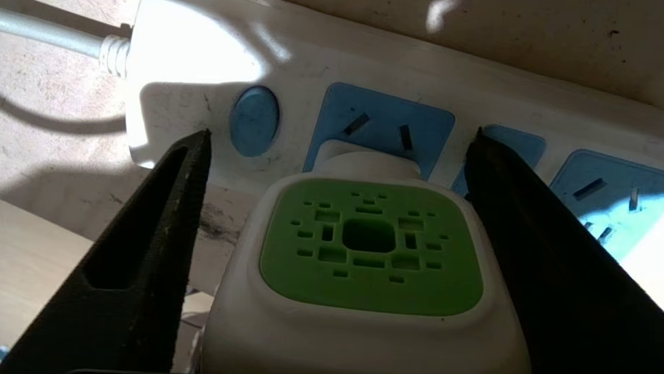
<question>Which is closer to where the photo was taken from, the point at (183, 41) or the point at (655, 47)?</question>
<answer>The point at (183, 41)</answer>
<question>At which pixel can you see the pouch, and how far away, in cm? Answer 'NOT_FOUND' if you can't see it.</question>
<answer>NOT_FOUND</answer>
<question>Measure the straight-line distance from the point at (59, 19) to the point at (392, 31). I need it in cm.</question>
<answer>10.4 centimetres</answer>
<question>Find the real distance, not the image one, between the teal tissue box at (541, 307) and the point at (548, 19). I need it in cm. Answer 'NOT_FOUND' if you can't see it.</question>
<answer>NOT_FOUND</answer>
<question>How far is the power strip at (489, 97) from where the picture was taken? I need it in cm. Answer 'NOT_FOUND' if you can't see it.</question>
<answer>12.4 centimetres</answer>
